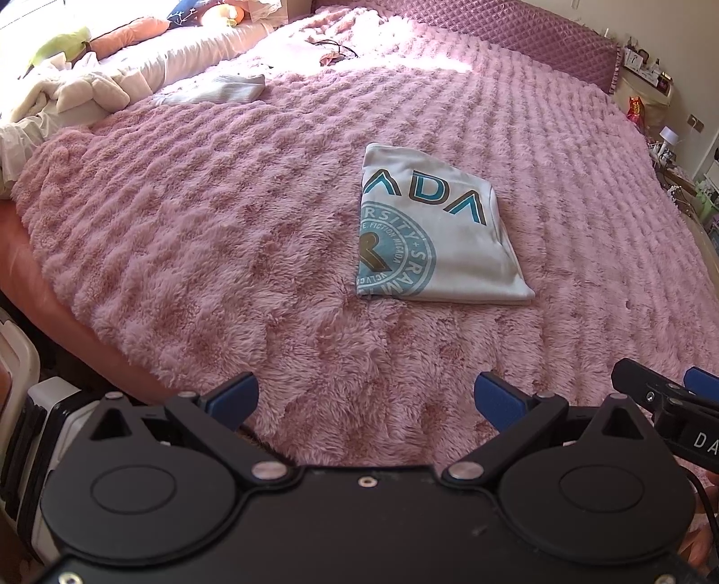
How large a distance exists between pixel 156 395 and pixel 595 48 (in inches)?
100.06

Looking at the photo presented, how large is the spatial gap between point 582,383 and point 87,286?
744 mm

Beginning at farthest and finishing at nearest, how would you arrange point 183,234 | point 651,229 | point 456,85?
point 456,85
point 651,229
point 183,234

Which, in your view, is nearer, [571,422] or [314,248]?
[571,422]

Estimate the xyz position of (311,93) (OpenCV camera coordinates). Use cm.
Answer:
(-16.8, -59.2, 85.9)

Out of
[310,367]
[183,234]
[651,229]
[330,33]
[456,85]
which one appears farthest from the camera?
[330,33]

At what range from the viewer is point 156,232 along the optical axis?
1.533 feet

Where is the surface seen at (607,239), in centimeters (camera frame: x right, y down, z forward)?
(54.3, -12.6, 62.0)

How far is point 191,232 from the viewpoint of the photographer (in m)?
0.473

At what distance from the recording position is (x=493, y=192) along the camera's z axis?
58.7 cm

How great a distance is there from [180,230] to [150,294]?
0.129 metres

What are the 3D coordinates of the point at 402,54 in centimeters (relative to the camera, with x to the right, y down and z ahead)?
(16.7, -116.6, 133.0)

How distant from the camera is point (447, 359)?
15.99 inches

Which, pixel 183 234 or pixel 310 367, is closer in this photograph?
pixel 310 367

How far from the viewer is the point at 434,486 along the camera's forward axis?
0.186 feet

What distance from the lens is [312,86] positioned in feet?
2.941

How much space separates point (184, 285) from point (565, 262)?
628 mm

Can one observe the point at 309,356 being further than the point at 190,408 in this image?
Yes

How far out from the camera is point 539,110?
1142mm

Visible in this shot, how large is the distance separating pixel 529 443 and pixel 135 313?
0.466 metres

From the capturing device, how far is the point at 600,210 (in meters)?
0.690

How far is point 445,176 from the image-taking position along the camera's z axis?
23.69 inches

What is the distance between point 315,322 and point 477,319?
22.0 cm
